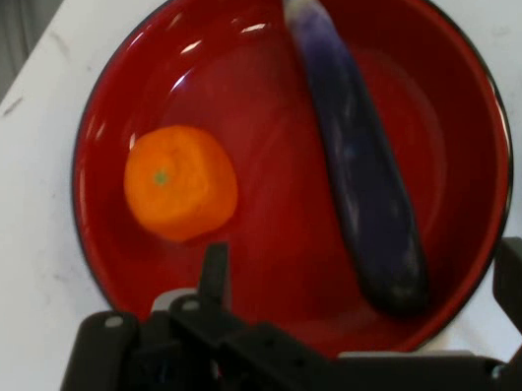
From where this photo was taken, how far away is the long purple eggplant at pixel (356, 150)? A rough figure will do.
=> approximately 13 inches
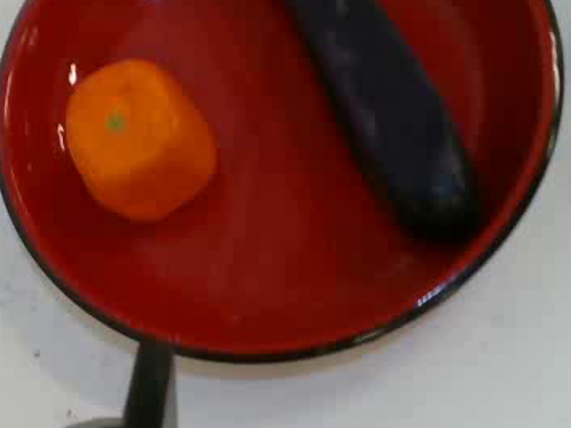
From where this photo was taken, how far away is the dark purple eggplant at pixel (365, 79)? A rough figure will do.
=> approximately 16 inches
